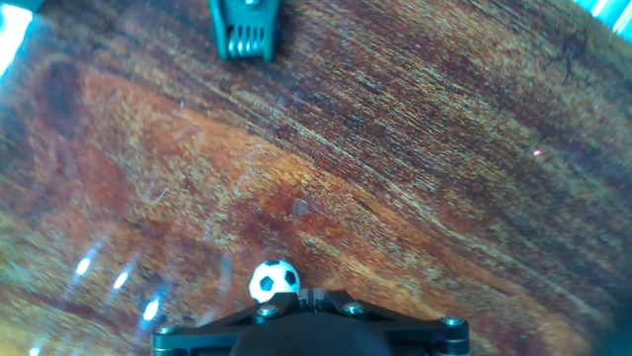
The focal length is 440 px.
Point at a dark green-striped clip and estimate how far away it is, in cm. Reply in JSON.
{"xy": [247, 19], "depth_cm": 28.9}
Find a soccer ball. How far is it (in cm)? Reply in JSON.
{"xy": [275, 276], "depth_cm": 30.4}
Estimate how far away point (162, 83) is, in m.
0.307
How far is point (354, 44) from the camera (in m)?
0.308
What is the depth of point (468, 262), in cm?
34.1
